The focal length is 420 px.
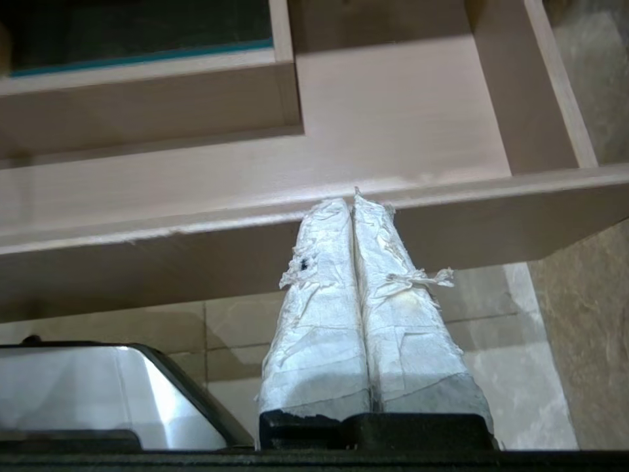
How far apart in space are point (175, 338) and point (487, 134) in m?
0.561

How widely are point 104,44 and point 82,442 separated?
0.541m

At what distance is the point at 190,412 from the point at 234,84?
350mm

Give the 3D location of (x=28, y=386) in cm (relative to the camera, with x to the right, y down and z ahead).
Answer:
(-31.0, 16.3, 44.4)

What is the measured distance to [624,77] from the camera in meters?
0.453

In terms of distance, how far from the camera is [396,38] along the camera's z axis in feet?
1.831

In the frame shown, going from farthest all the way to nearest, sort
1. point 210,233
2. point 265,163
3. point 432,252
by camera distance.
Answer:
point 265,163 > point 432,252 > point 210,233

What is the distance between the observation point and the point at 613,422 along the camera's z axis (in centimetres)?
54.0

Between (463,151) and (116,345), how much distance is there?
461 mm

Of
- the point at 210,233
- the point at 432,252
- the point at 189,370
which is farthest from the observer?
the point at 189,370

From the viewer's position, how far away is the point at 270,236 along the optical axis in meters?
0.295

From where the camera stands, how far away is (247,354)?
67.7 cm

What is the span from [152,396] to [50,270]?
197 mm

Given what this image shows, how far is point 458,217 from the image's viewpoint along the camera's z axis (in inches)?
12.10

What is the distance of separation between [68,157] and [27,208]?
0.256ft

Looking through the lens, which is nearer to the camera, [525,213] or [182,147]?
[525,213]

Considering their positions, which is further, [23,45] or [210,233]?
[23,45]

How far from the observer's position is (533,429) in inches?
25.01

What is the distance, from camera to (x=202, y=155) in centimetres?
51.2

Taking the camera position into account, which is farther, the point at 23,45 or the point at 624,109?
the point at 23,45

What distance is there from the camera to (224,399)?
65.8 centimetres

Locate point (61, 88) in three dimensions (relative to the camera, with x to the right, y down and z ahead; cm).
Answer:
(-25.3, -14.7, 41.2)

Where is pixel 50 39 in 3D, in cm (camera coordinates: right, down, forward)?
(-39.6, -29.5, 61.8)
